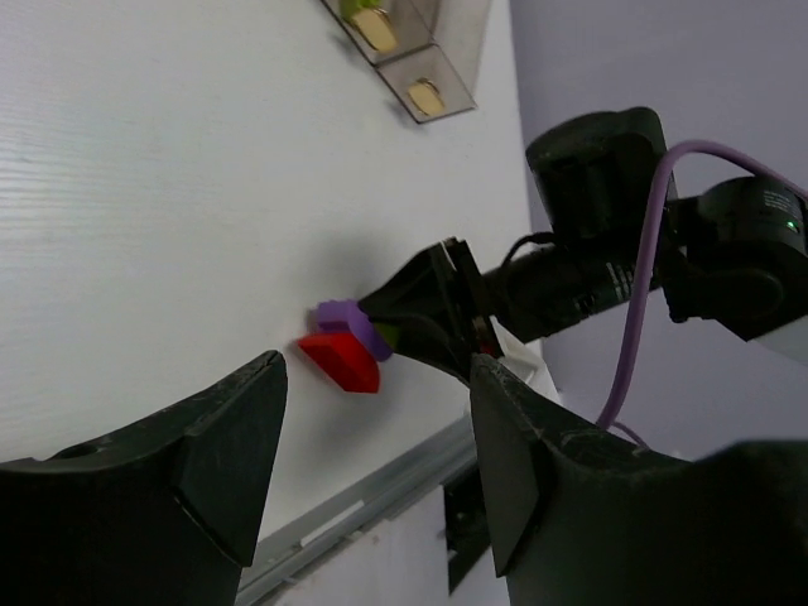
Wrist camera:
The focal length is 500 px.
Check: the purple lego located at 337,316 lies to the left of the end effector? yes
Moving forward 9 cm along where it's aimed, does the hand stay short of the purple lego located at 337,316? yes
